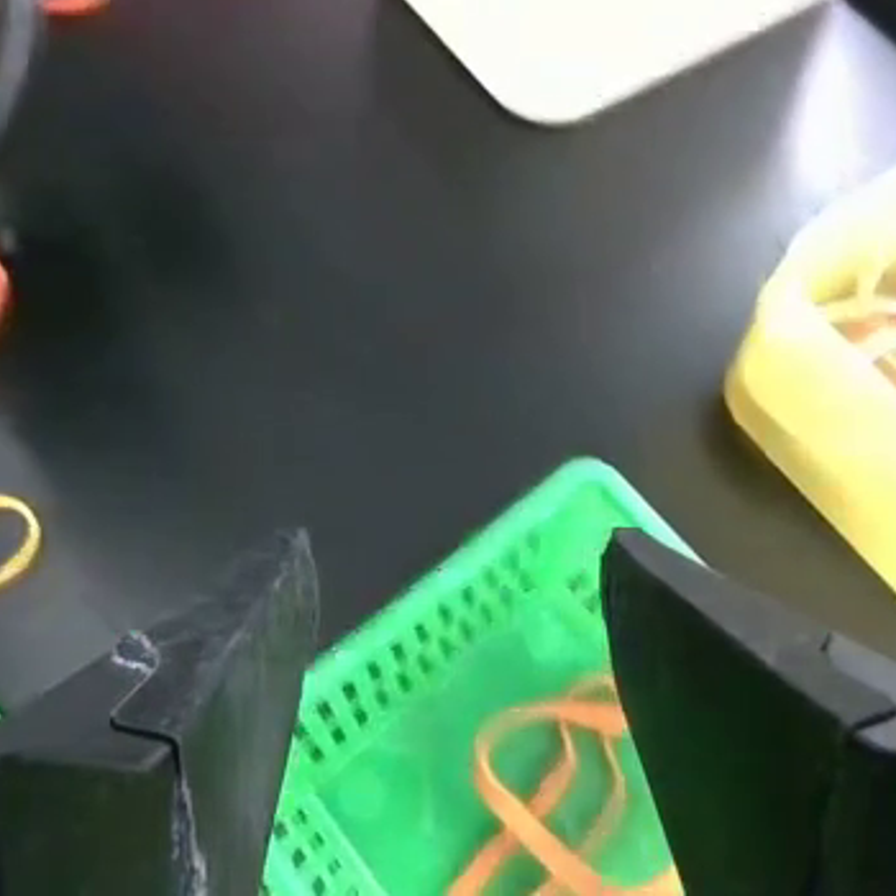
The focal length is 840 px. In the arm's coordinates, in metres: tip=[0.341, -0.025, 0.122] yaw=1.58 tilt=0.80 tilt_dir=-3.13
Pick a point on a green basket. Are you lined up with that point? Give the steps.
Green basket: at (485, 641)
Where the gripper would land if lowered straight down: (432, 697)
Gap right in the image ≈ 0.014 m
Gap up in the image ≈ 0.015 m
Image right, in the arm's axes = (cos(yaw), sin(yaw)) = (cos(1.58), sin(1.58)) = (-0.009, 1.000)
Image up, in the arm's axes = (-sin(yaw), cos(yaw)) = (-1.000, -0.009)
Move = gap right · image right + gap up · image up = 0.014 · (-0.009, 1.000) + 0.015 · (-1.000, -0.009) = (-0.015, 0.014) m
Goal = tip + move = (0.341, -0.025) + (-0.015, 0.014) = (0.326, -0.011) m
Length of the move = √((-0.015)² + 0.014²) = 0.021 m
Lined up (within 0.02 m)? 0.021 ≥ 0.02, so no
